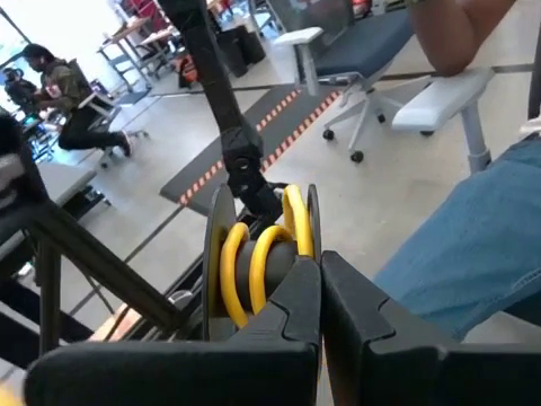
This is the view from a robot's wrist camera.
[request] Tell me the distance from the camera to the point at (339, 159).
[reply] 2015 mm
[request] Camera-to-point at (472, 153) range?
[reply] 790 mm
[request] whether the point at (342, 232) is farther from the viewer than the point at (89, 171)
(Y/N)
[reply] Y
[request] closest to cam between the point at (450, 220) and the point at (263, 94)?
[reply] the point at (450, 220)
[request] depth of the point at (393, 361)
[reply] 51 mm
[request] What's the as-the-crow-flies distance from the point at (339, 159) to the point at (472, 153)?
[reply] 1234 mm
